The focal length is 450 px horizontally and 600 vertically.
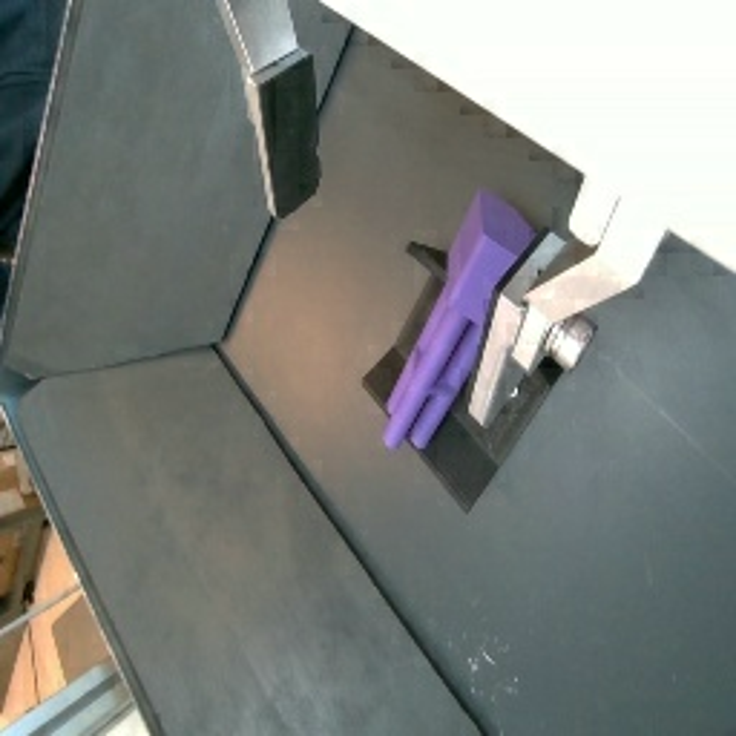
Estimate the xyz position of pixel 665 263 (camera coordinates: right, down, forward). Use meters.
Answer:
(0.209, -0.054, 0.304)

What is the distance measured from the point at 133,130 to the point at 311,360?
23.3cm

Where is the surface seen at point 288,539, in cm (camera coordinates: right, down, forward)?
(-7.0, 12.7, 44.2)

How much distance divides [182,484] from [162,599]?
0.084 m

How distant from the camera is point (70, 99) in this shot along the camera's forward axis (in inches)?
15.80

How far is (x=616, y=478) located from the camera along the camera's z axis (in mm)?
328

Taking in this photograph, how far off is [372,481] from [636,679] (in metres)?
0.238

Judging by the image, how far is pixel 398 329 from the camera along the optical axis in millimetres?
407

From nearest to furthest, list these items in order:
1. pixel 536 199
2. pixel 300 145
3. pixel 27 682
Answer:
pixel 300 145, pixel 536 199, pixel 27 682

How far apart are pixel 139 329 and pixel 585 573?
471 millimetres

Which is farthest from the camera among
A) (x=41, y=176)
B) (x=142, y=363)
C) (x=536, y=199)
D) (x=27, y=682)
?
(x=27, y=682)

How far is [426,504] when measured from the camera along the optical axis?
406 mm

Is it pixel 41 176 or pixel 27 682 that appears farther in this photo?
pixel 27 682

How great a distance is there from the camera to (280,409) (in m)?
0.484

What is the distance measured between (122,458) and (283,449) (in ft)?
0.555

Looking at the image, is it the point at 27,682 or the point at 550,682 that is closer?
the point at 550,682

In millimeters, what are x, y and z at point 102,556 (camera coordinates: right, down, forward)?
(-251, 138, 434)

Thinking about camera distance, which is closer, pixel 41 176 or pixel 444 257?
pixel 444 257

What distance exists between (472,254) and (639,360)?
0.154m

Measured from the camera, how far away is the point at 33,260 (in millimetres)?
454

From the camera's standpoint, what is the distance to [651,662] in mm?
325

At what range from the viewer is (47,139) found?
0.415 m

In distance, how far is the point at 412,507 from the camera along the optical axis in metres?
0.413
